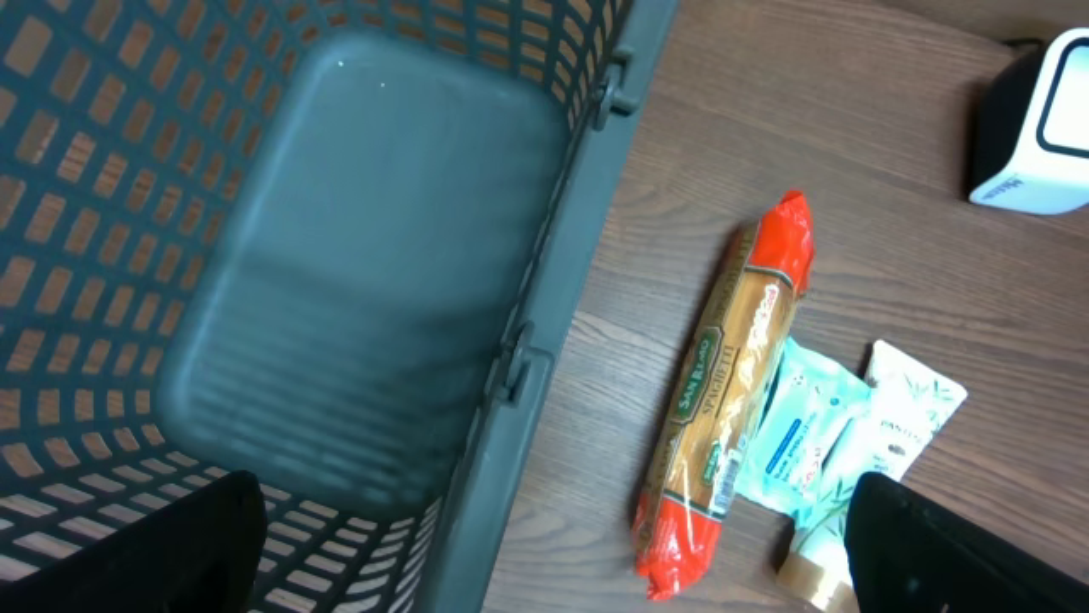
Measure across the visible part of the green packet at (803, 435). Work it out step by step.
Physical size: about 12.4 cm
Edge pixels: (776, 509), (832, 359)
Size in pixels = sqrt((832 - 776)^2 + (509 - 359)^2) = 160 px
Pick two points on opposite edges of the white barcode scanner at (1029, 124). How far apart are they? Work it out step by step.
Physical size: about 12.9 cm
Edge pixels: (1029, 55), (1029, 211)
Size in pixels = 211 - 55 = 156 px
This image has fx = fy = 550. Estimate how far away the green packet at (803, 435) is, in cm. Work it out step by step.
Distance = focal length * physical size / size in pixels = 550 * 12.4 / 160 = 42.6 cm
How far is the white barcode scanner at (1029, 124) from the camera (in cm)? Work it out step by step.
Distance = focal length * physical size / size in pixels = 550 * 12.9 / 156 = 45.5 cm
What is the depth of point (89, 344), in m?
0.321
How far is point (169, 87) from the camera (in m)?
0.317
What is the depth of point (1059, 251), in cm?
48.9
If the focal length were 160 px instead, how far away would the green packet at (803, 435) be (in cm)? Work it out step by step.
Distance = focal length * physical size / size in pixels = 160 * 12.4 / 160 = 12.4 cm
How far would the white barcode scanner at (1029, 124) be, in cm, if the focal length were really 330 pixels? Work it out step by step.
Distance = focal length * physical size / size in pixels = 330 * 12.9 / 156 = 27.3 cm
